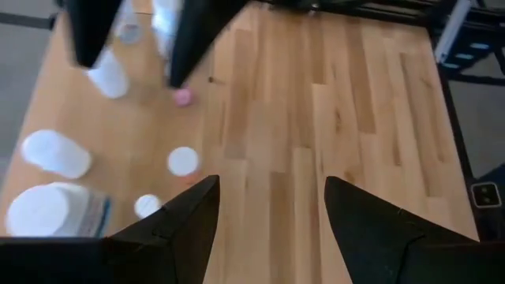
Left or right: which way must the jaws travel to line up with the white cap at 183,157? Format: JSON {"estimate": "left"}
